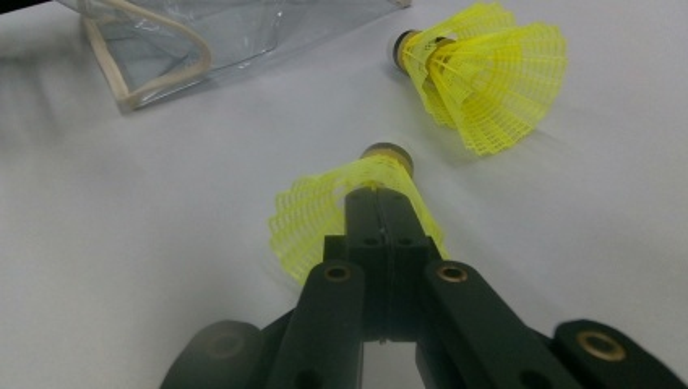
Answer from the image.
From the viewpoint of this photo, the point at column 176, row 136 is 22 centimeters away.
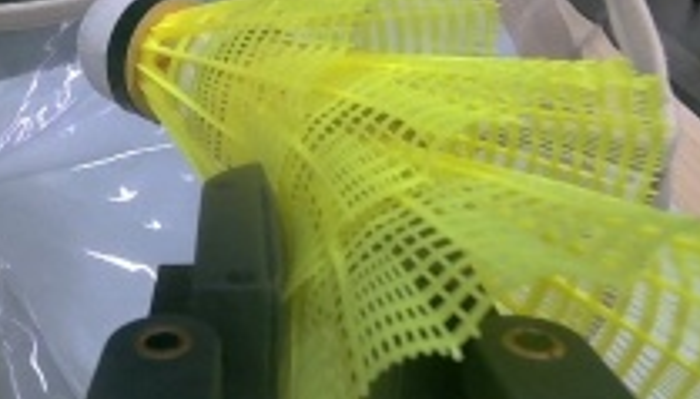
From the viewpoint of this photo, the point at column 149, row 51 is 17 centimeters away.
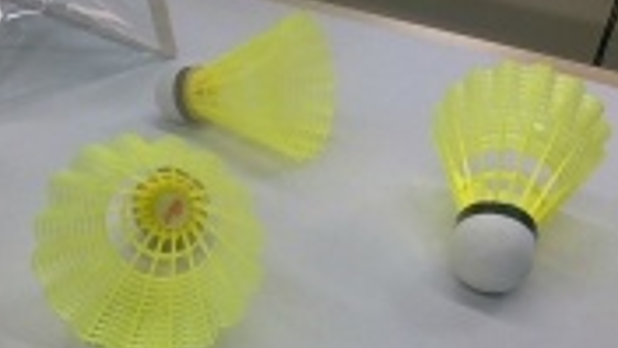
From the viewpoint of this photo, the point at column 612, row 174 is 36 centimeters away.
